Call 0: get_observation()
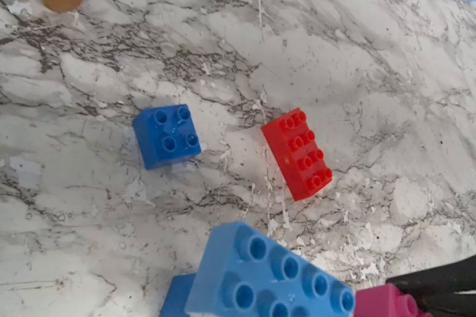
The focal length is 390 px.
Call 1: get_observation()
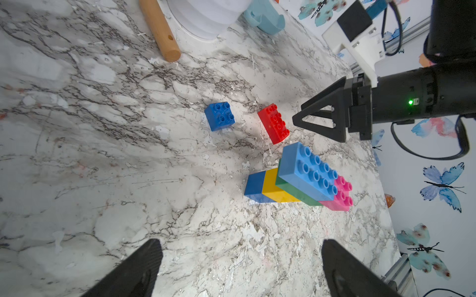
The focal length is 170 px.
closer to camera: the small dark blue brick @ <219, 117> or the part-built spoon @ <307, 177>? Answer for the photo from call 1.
Going with the part-built spoon.
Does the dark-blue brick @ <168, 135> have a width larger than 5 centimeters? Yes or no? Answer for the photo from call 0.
No
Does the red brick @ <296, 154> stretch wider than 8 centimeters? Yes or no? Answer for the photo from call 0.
No
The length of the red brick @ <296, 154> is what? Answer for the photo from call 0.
It's 6.4 centimeters long.
